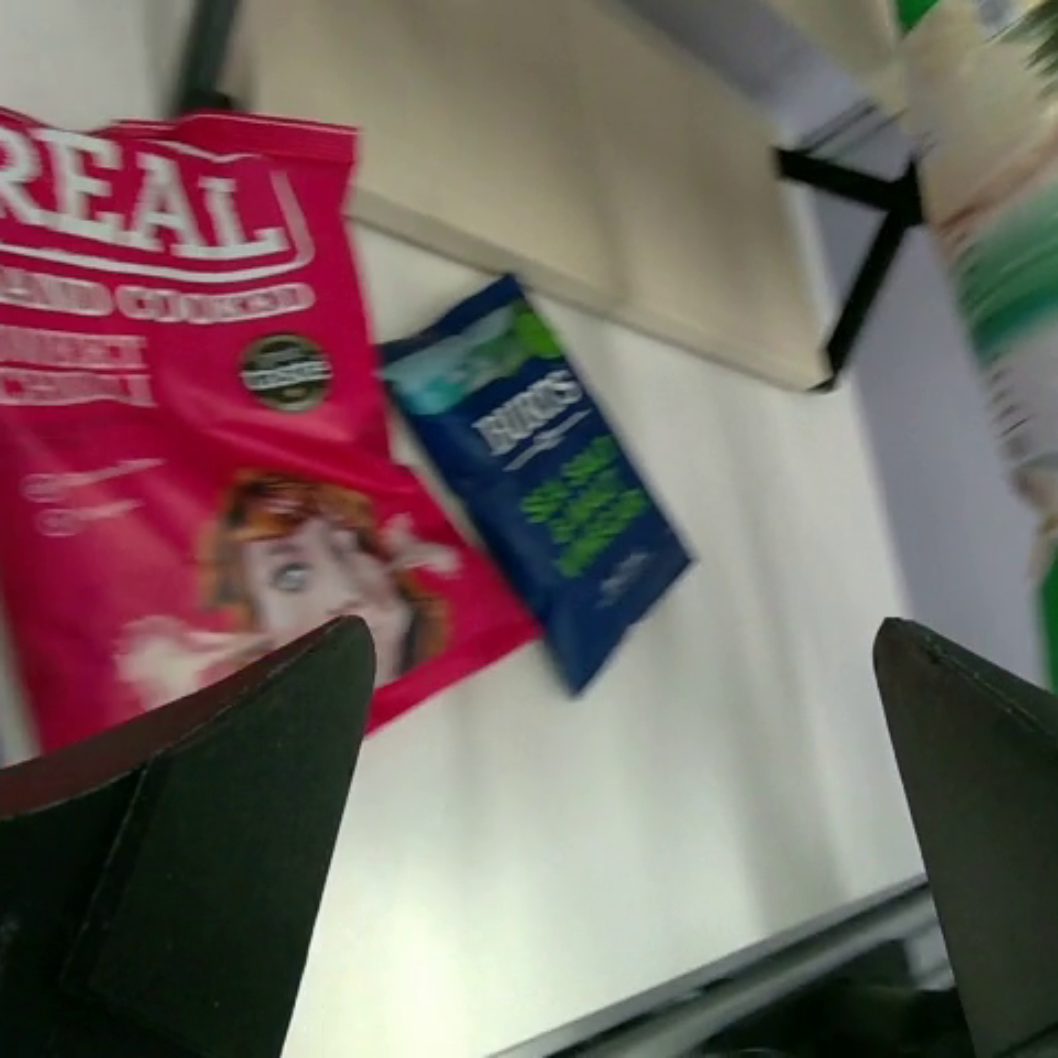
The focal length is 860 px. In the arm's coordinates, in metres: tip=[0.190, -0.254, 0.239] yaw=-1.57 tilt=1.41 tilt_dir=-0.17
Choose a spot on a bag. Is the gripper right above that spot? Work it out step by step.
Bag: pixel (499, 408)
Spot straight below the gripper: (155, 794)
Error right in the image ≈ 0.099 m
Error up in the image ≈ 0.194 m
Image right, in the arm's axes = (cos(yaw), sin(yaw)) = (cos(-1.57), sin(-1.57)) = (0.001, -1.000)
Image up, in the arm's axes = (-sin(yaw), cos(yaw)) = (1.000, 0.001)
Move = error right × image right + error up × image up = 0.099 × (0.001, -1.000) + 0.194 × (1.000, 0.001) = (0.194, -0.099) m
Target = tip + move = (0.190, -0.254) + (0.194, -0.099) = (0.384, -0.353) m
Length of the move = √(0.194² + (-0.099)²) = 0.218 m
Lined up (within 0.02 m)? 0.218 ≥ 0.02, so no
